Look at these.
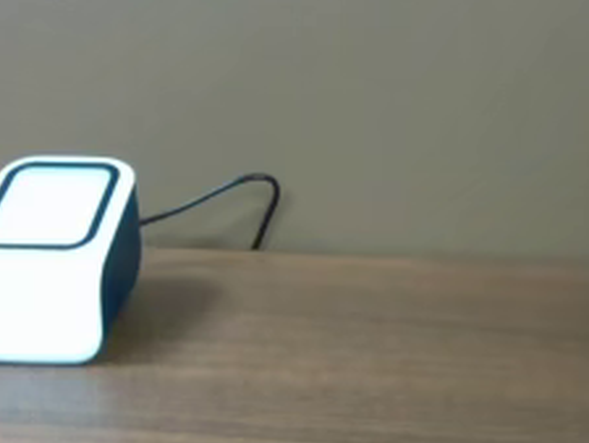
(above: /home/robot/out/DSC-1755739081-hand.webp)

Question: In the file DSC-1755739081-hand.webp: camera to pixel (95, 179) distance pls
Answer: 0.552 m

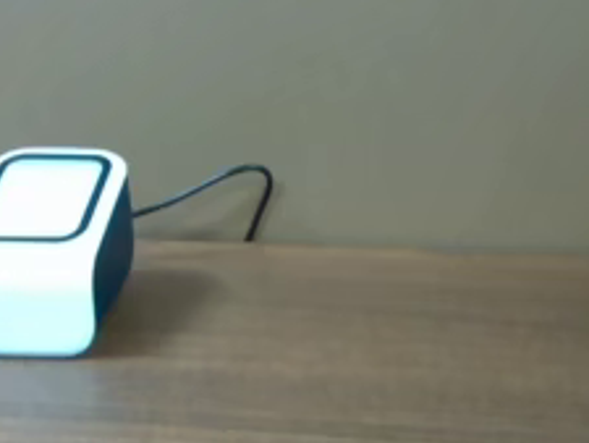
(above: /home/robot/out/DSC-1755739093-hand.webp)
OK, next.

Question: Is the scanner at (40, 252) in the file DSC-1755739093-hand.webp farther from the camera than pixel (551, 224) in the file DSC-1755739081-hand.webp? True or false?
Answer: false

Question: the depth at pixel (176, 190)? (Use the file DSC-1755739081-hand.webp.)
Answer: 0.654 m

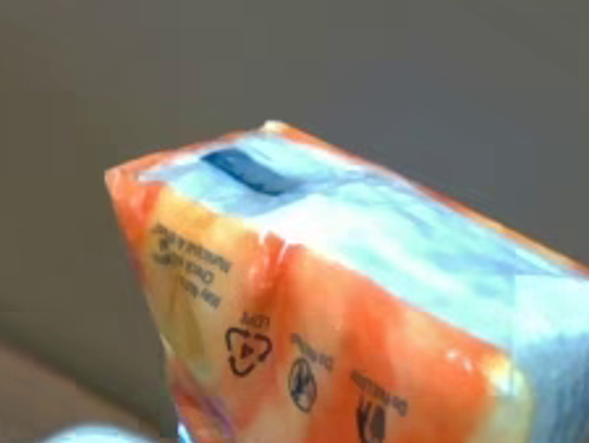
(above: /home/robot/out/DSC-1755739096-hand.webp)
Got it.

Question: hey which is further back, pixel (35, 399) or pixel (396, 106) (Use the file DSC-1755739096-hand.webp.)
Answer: pixel (35, 399)

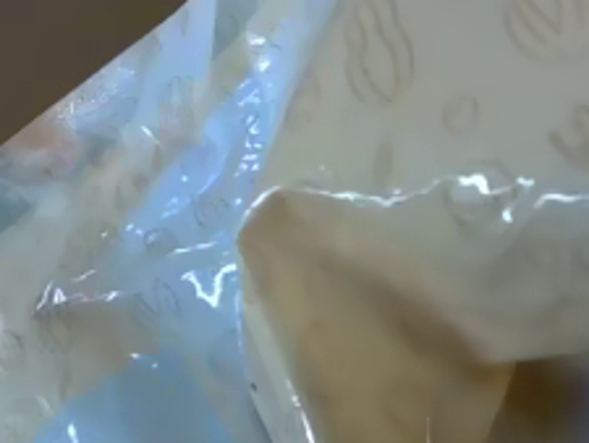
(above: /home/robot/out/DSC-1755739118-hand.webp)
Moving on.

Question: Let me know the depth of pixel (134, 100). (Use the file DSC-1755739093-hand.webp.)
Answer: 0.632 m

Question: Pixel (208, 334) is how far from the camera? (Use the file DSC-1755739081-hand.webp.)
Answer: 0.532 m

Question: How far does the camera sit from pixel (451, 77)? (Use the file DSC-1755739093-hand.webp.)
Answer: 0.586 m

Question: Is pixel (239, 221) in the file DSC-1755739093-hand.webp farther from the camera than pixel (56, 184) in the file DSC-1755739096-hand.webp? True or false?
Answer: true

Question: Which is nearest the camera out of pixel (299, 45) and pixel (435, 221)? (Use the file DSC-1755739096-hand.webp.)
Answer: pixel (435, 221)

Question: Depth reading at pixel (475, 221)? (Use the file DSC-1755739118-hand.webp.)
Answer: 0.107 m

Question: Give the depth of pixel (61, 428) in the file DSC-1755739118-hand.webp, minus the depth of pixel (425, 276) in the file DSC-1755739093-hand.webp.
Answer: -0.434 m

